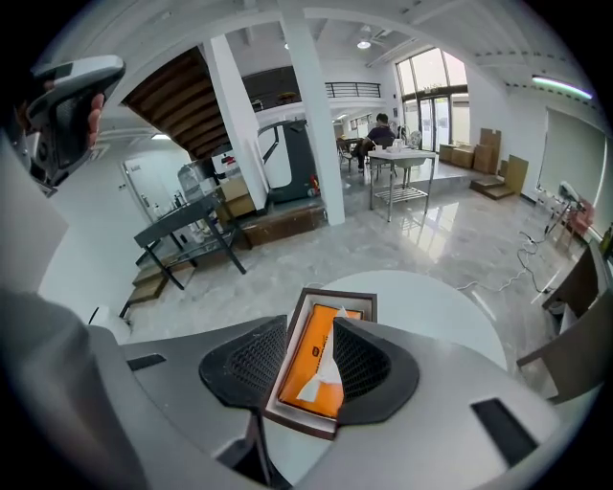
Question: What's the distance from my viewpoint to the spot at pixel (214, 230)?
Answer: 1.13m.

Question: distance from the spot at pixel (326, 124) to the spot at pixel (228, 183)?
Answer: 1.28m.

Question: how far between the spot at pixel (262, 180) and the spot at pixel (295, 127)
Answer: 0.94m.

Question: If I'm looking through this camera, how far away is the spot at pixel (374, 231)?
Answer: 1.53m.

